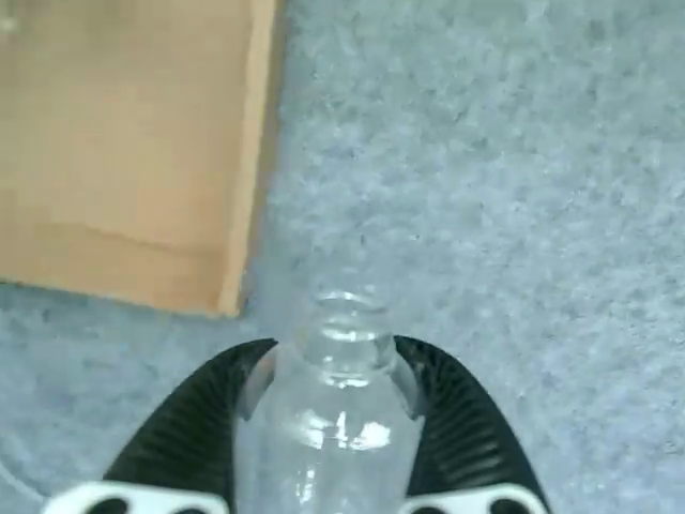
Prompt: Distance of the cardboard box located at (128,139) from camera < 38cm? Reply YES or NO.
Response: YES.

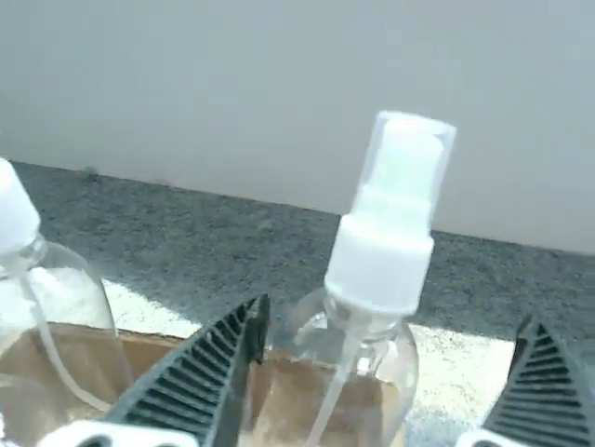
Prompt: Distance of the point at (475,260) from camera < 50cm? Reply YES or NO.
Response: YES.

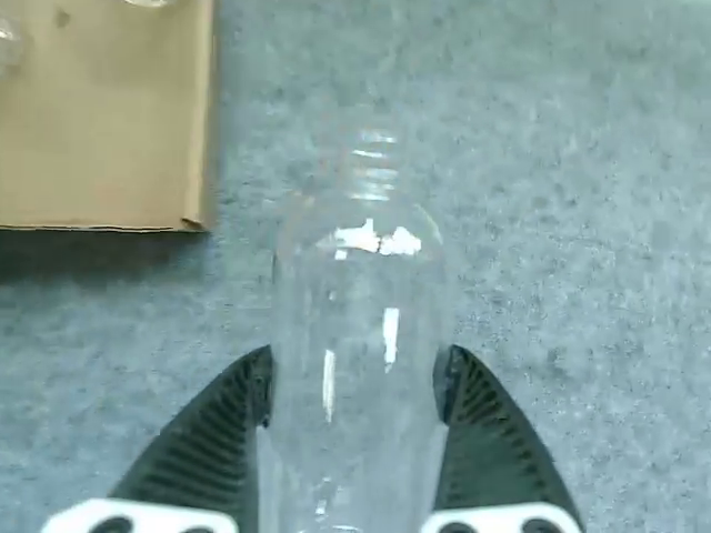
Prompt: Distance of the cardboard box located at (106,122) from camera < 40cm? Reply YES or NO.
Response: YES.

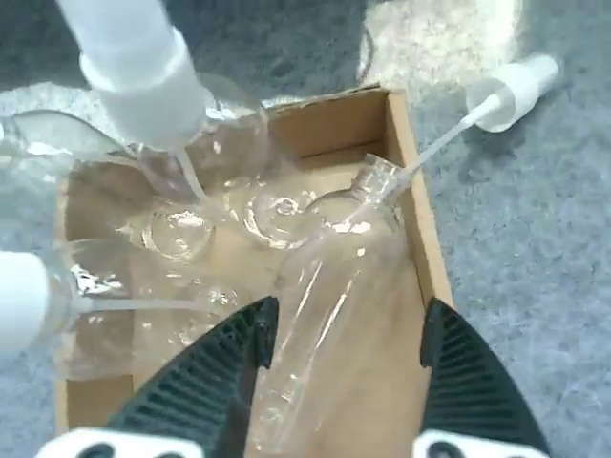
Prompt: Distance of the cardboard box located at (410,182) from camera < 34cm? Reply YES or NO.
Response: YES.

